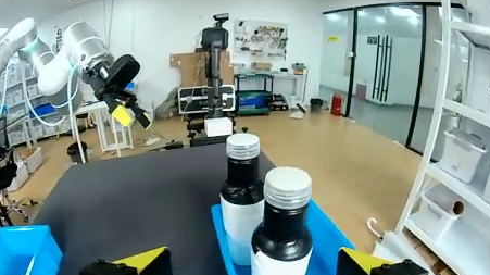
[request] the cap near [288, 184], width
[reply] 1.5 inches.
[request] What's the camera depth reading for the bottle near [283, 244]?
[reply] 8.0 inches.
